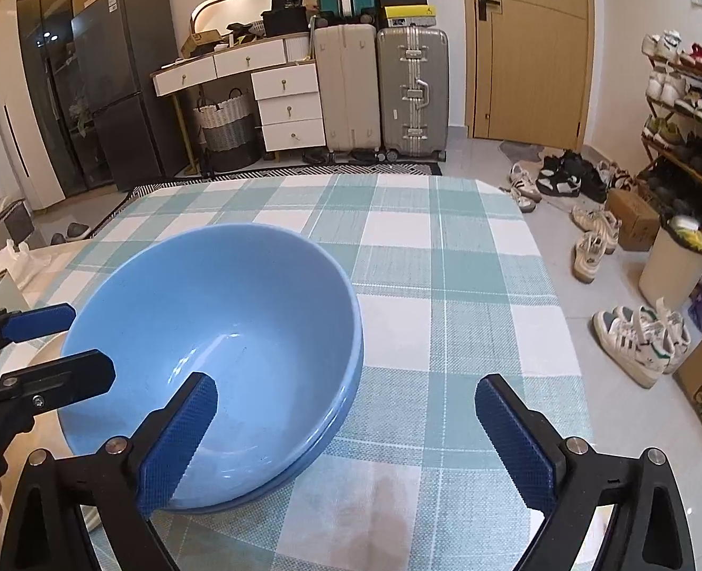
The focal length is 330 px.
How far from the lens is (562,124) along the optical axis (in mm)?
2031

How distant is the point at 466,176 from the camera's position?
1.71 metres

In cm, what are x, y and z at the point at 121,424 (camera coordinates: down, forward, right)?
(9.2, 16.1, -15.2)

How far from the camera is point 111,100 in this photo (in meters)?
1.61

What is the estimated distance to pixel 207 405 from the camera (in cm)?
10.2

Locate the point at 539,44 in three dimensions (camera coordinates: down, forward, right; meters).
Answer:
(-1.816, 1.630, 1.426)

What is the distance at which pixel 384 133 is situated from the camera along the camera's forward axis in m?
1.82

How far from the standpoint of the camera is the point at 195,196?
1.863ft

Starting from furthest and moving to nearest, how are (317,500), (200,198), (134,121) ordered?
(134,121) → (200,198) → (317,500)

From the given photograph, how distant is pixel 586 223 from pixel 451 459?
60.01 inches

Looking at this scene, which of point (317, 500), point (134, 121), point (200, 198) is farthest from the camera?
point (134, 121)

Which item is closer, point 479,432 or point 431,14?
point 479,432

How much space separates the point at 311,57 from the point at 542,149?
1869mm

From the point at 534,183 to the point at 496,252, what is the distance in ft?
4.82

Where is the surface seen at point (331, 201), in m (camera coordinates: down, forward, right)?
(-0.128, 0.486, -0.029)

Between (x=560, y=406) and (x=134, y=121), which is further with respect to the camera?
(x=134, y=121)

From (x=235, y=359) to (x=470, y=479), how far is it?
199 mm

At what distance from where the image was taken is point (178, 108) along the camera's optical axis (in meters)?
1.85

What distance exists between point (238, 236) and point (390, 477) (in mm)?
204

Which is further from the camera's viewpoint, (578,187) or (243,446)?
(578,187)

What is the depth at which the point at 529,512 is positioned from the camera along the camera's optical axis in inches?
6.18

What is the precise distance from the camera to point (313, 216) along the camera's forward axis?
17.94 inches

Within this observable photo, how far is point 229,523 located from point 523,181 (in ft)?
6.00
